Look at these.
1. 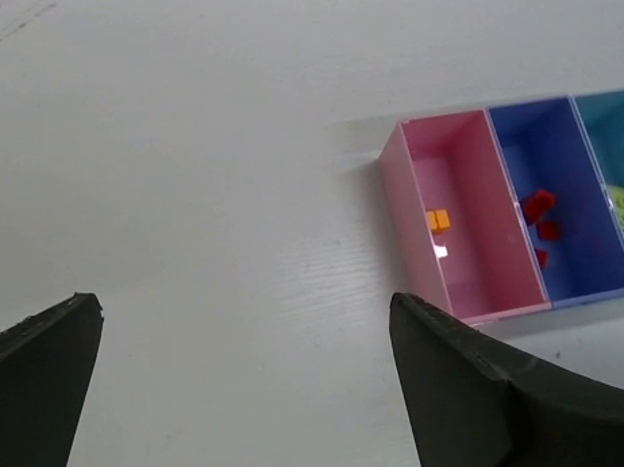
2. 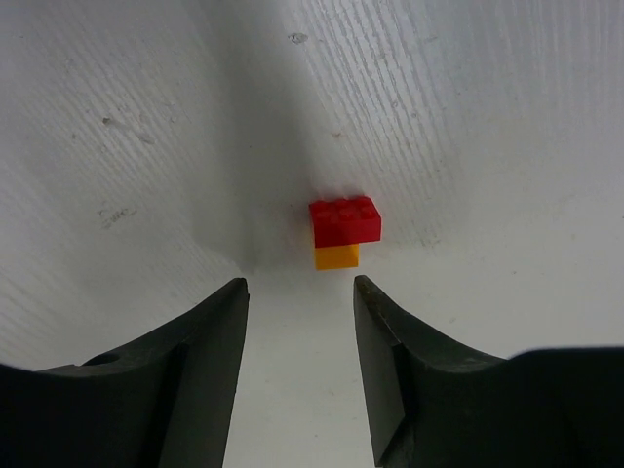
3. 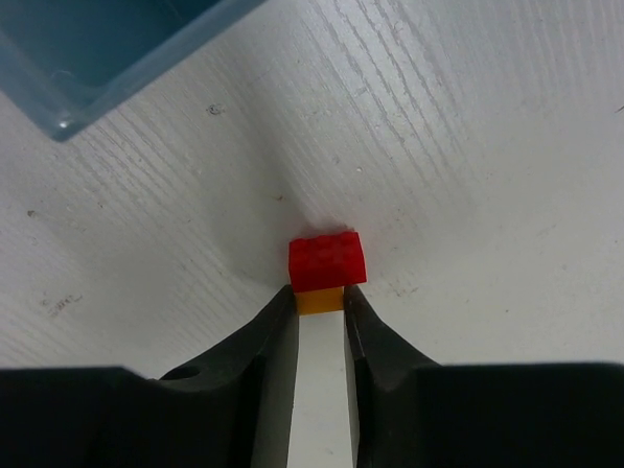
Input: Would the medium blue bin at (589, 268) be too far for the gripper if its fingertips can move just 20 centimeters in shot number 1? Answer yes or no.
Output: yes
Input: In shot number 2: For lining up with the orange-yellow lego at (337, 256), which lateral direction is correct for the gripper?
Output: right
